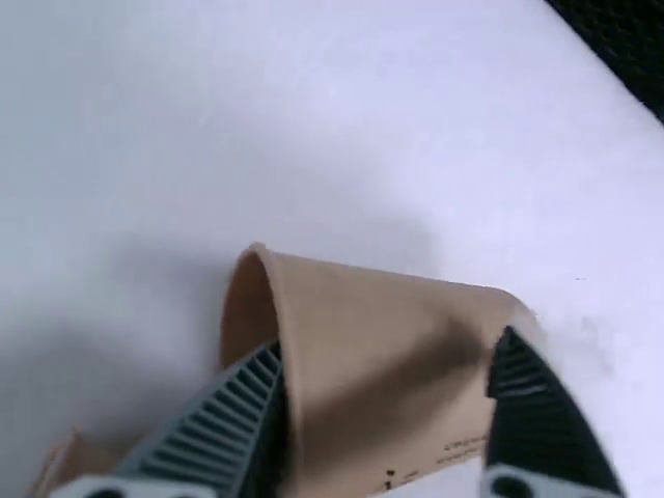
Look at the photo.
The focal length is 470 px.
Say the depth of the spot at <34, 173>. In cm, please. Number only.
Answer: 16.2
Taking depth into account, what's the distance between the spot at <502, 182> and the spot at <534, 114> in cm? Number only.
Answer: 4.1
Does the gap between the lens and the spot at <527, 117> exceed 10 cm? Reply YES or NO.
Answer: YES
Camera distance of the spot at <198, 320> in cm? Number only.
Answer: 17.3
